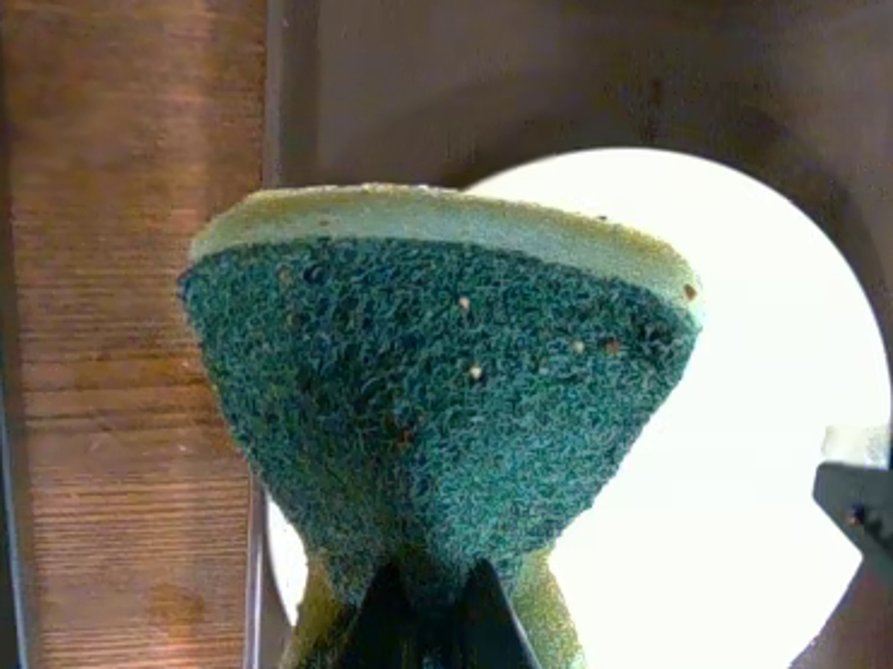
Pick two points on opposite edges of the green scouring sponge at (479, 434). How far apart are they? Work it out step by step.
True size ~ 4.6 cm
Opposite edges: (258, 472), (661, 403)
Size in the image = sqrt((661 - 258)**2 + (472 - 403)**2) = 409 px
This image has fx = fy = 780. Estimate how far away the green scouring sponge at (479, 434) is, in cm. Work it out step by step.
Distance = focal length * true size / size in the image = 780 * 4.6 / 409 = 8.8 cm
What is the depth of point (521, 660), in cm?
6.8
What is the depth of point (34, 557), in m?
0.21
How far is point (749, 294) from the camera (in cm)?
23.8
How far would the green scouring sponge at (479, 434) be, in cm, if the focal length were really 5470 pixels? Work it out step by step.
Distance = focal length * true size / size in the image = 5470 * 4.6 / 409 = 61.5 cm
